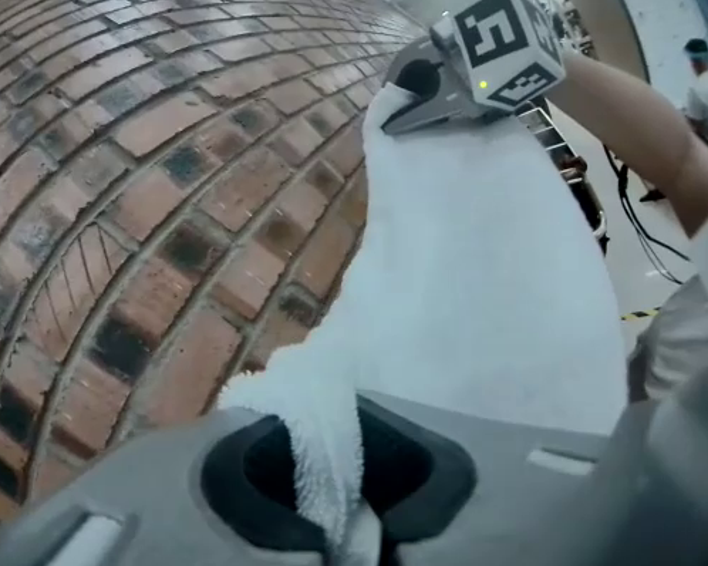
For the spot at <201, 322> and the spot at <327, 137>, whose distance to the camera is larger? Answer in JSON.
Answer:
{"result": "spot at <327, 137>"}
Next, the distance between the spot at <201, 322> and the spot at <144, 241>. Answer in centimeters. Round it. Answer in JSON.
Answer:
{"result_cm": 8}
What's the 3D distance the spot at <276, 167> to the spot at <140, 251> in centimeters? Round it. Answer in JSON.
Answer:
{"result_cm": 17}
